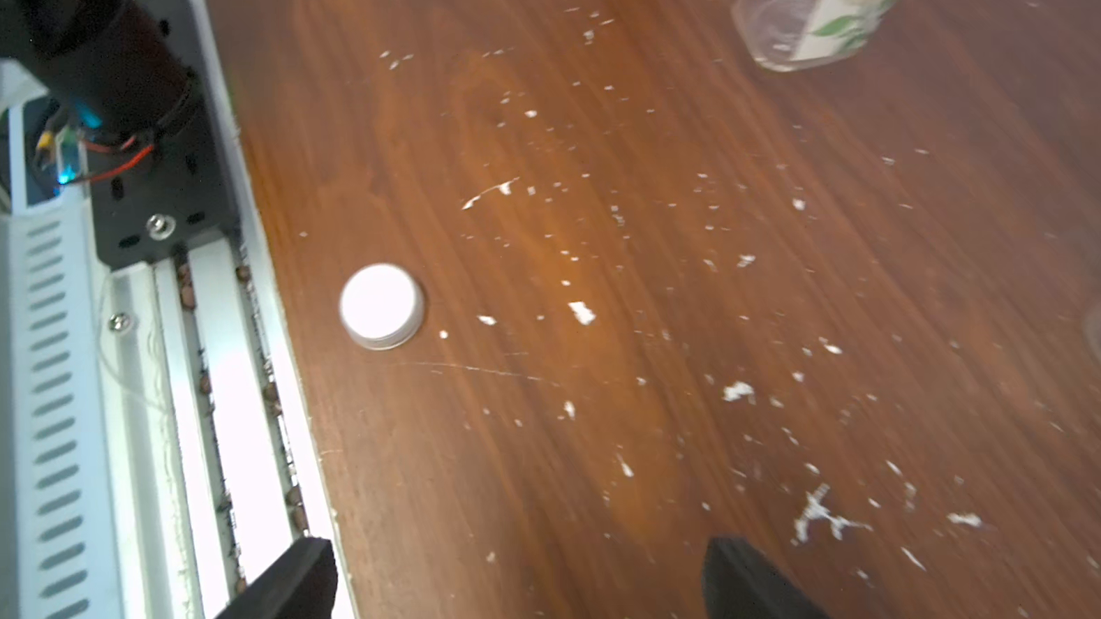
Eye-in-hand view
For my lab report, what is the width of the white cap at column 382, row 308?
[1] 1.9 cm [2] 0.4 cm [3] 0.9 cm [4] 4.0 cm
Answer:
[4]
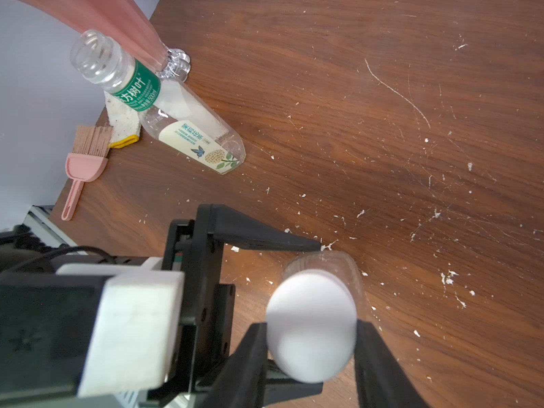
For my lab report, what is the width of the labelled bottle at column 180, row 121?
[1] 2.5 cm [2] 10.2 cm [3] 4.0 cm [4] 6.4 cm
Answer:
[4]
